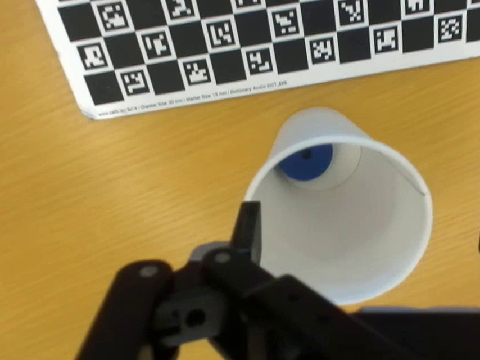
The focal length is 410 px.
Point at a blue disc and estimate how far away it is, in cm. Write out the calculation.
Position in the image: (307, 163)
Edges: (283, 172), (332, 156)
Apparent span = sqrt((332 - 283)^2 + (172 - 156)^2) = 52 px
Physical span ≈ 3.6 cm
Distance from the camera = focal length * physical span / apparent span = 410 * 3.6 / 52 = 28.4 cm
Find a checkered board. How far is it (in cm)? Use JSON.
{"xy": [182, 30], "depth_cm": 25.0}
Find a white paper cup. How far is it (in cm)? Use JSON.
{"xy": [347, 220], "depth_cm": 25.9}
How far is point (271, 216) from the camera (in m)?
0.242
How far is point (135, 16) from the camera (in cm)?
24.5
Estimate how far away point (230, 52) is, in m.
0.257
